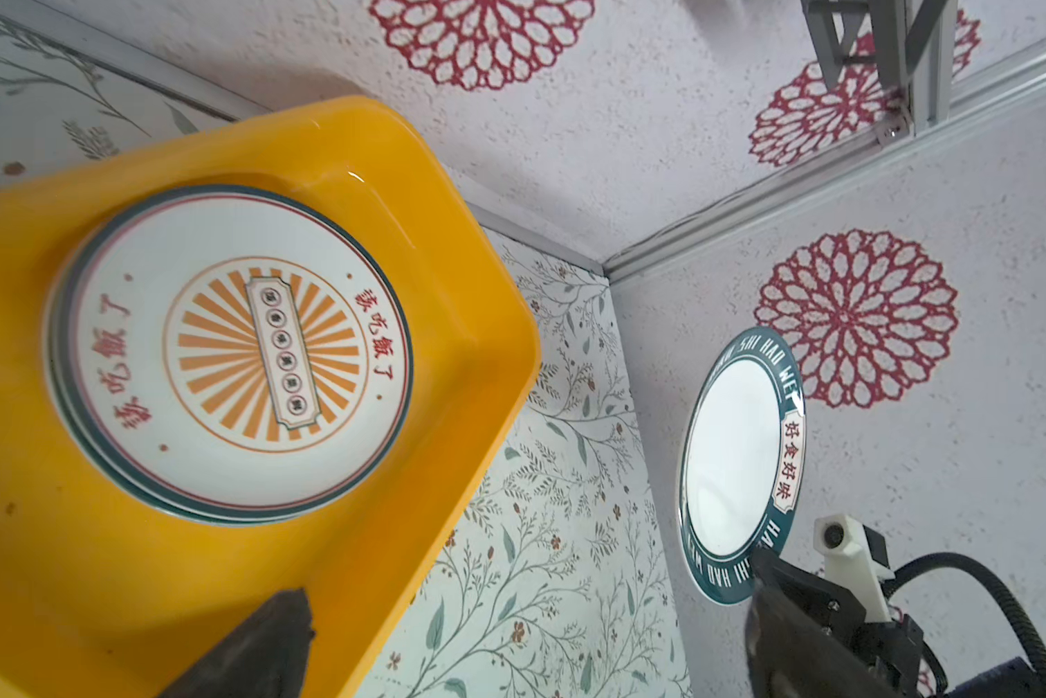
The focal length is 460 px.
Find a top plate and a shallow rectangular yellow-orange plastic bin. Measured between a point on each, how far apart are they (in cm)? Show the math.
Top plate: pixel (230, 346), depth ≈ 26.1 cm
Shallow rectangular yellow-orange plastic bin: pixel (69, 594), depth ≈ 21.3 cm
Offset in the image plane ≈ 11.7 cm
Depth offset = 26.1 - 21.3 = 4.8 cm
Distance = √(offset in the image plane² + depth offset²) = √(11.7² + 4.8²) = 12.6 cm
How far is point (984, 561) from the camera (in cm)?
48.2
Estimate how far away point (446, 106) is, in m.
0.430
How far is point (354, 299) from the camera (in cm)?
32.2
